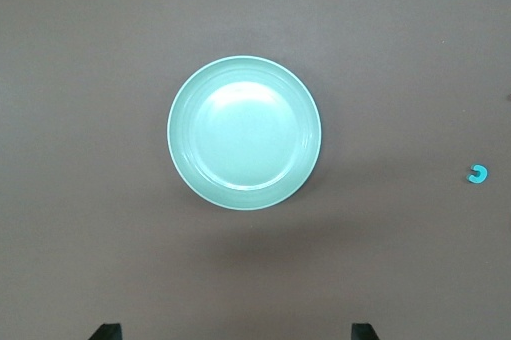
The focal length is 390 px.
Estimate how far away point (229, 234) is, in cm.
54.9
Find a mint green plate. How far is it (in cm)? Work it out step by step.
Pixel: (244, 125)
Edges: (244, 56), (244, 209)
Apparent size = 209 − 56 = 153 px
Physical size ≈ 19.6 cm
Distance from the camera = focal length × physical size ÷ apparent size = 390 × 19.6 ÷ 153 = 50.0 cm
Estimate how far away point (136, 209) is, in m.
0.55
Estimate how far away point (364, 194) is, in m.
0.53
